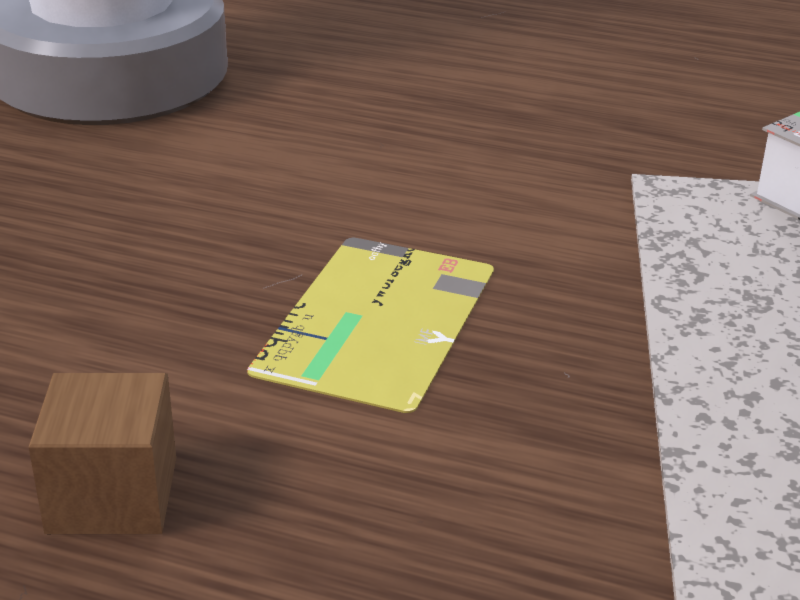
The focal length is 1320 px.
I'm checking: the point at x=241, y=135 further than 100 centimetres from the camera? No
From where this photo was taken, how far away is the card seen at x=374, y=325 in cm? 41.9 centimetres
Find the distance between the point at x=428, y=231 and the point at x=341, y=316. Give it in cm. 6.3 centimetres
